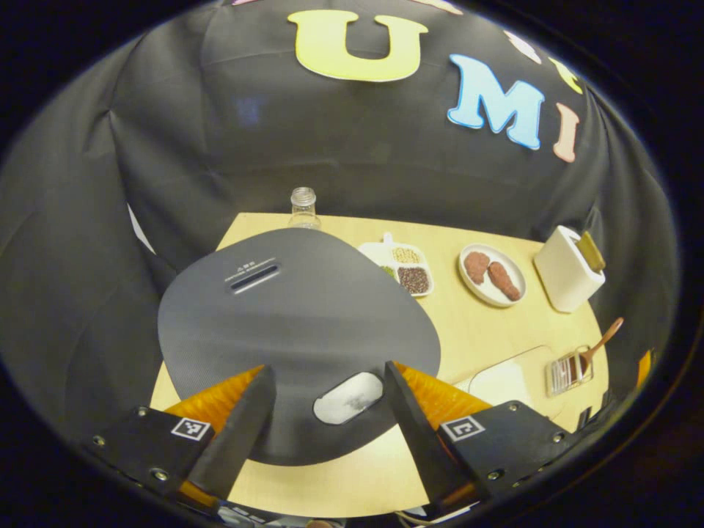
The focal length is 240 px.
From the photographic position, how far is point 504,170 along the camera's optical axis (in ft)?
1.934

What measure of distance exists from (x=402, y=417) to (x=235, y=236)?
0.633 meters

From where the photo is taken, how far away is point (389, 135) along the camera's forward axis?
52.7cm

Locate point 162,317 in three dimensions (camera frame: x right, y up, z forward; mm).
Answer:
(-183, -58, 168)

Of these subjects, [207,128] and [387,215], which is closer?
[207,128]

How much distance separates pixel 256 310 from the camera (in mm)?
195

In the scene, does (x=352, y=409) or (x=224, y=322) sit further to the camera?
(x=224, y=322)

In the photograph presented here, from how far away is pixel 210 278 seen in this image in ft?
0.700

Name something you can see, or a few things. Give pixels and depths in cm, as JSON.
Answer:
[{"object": "rice cooker", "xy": [298, 331], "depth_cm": 18.6}]

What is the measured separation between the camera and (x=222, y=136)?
0.475 metres

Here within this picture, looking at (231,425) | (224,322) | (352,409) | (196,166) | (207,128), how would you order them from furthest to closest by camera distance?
1. (196,166)
2. (207,128)
3. (224,322)
4. (352,409)
5. (231,425)

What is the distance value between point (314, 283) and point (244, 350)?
0.323 ft

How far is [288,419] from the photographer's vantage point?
5.05 inches

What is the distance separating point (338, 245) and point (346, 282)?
0.062m

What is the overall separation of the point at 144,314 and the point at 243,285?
0.689 metres

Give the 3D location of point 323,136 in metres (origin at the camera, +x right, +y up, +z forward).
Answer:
(-0.064, 0.376, 0.520)

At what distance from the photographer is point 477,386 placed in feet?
1.078

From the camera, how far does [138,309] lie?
513 millimetres
